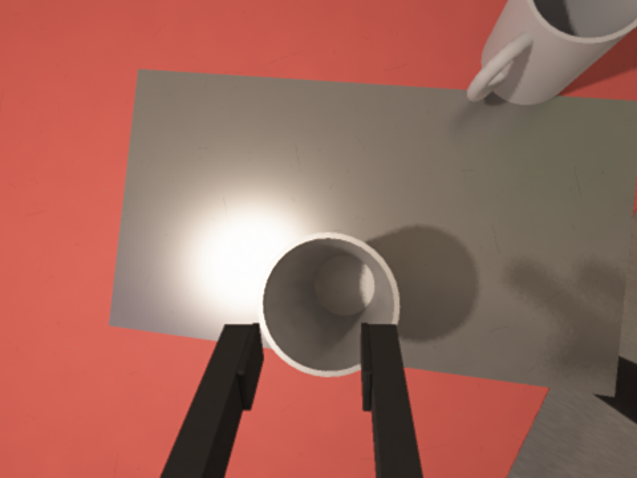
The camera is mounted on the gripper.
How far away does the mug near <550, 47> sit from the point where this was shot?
23.2 cm.
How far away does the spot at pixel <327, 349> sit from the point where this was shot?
25.2 cm.
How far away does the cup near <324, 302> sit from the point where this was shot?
33.2 cm.
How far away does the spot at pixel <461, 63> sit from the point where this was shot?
32.4 cm.
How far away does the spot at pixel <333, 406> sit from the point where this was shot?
33.4 cm.
